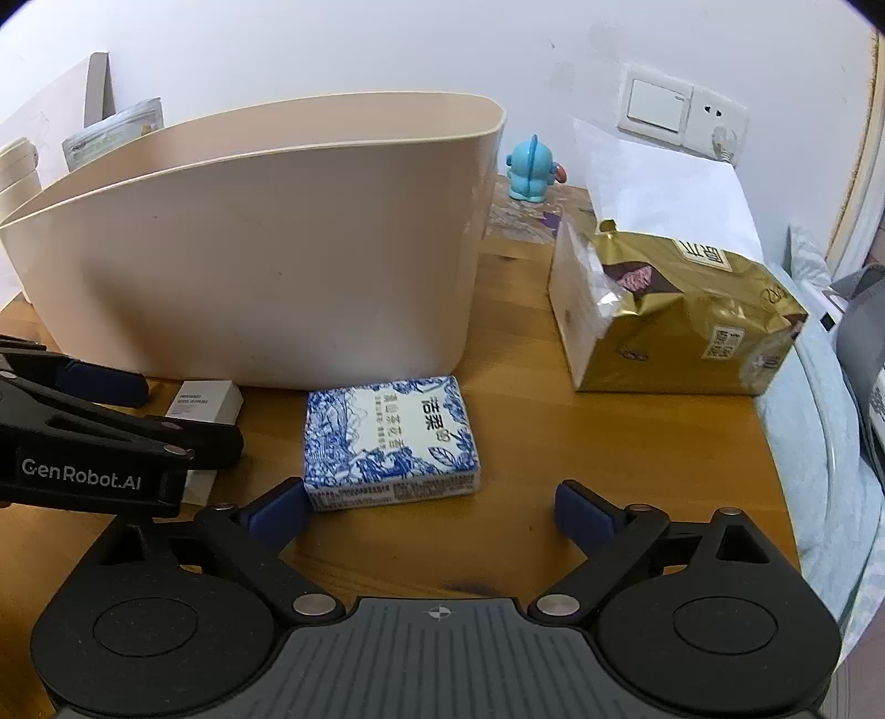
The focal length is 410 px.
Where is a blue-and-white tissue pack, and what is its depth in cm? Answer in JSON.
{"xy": [390, 437], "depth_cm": 14.9}
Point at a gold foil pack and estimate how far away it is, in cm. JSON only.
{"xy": [681, 315], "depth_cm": 15.7}
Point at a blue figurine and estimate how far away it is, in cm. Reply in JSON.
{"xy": [529, 168], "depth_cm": 35.4}
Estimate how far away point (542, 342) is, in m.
0.225
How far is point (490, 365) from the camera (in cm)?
21.0
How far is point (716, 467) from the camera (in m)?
0.165
